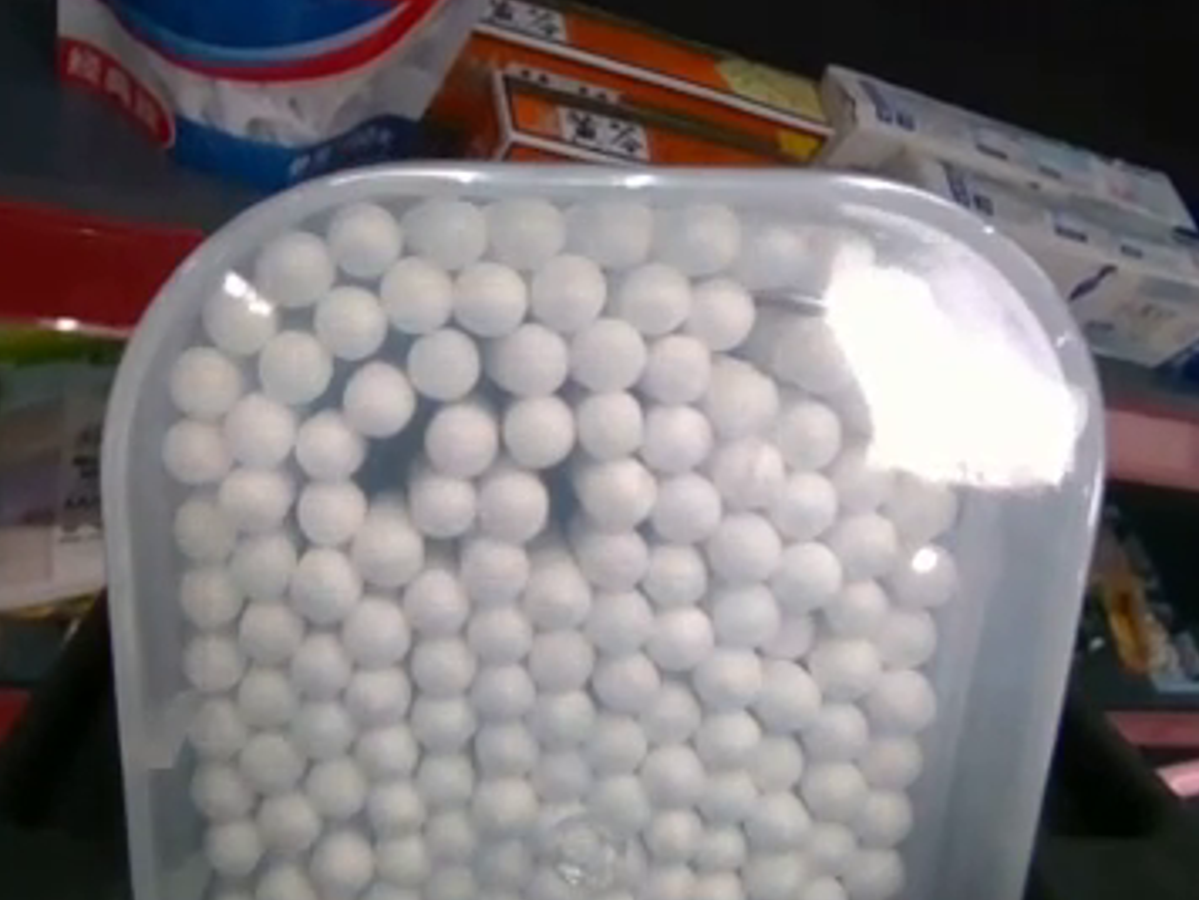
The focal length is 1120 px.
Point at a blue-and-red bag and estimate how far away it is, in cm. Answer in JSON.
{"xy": [277, 15], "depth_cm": 33.7}
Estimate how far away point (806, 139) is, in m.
0.464
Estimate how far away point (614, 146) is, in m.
0.398
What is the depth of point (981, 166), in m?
0.489
